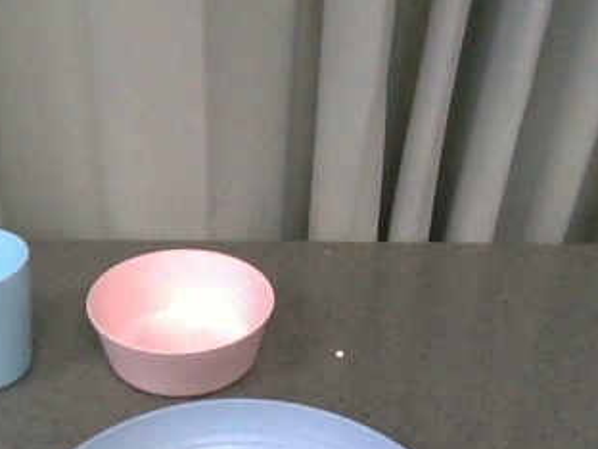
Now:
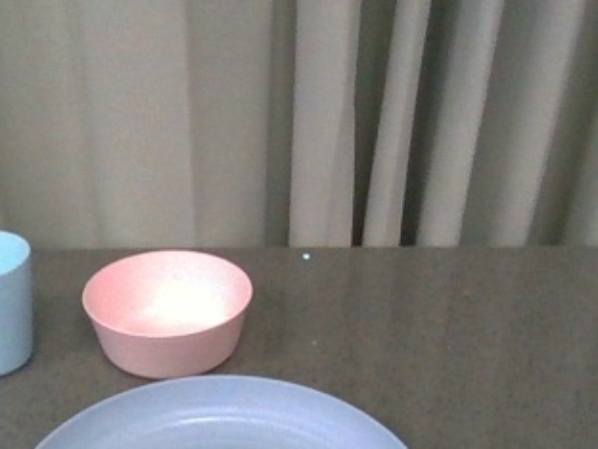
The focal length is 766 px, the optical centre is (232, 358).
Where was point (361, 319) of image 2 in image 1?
[389, 327]
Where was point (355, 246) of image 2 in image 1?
[381, 241]
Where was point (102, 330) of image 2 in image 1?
[107, 342]
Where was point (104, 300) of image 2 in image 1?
[109, 307]
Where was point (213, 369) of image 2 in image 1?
[230, 386]
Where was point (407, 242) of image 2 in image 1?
[437, 237]
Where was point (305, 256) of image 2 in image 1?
[327, 252]
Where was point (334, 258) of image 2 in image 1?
[358, 255]
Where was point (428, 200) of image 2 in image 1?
[461, 193]
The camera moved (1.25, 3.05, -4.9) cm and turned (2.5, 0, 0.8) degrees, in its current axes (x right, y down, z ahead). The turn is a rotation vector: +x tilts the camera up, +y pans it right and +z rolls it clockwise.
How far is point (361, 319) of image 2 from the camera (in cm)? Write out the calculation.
In image 1: (389, 327)
Lens distortion: small
With the camera's turn undone = (389, 327) rotated by (-2.5, 0, -0.8) degrees = (389, 358)
Shift in y = 358 - 319 = 39 px
Pixels from centre = 358 - 358 = 0 px
Depth = (focal length × move down - pixels from centre × move ahead) / shift = (766 × 3.05 - 0 × (-4.9)) / 39 = (2336.3 - 0) / 39 = 2336.3 / 39 = 59.9 cm
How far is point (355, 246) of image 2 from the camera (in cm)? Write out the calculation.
In image 1: (381, 241)
Lens distortion: small
With the camera's turn undone = (381, 241) rotated by (-2.5, 0, -0.8) degrees = (379, 273)
Shift in y = 273 - 246 = 27 px
Pixels from centre = 273 - 358 = -85 px
Depth = (focal length × move down - pixels from centre × move ahead) / shift = (766 × 3.05 - (-85) × (-4.9)) / 27 = (2336.3 - 416.5) / 27 = 1919.8 / 27 = 71.1 cm
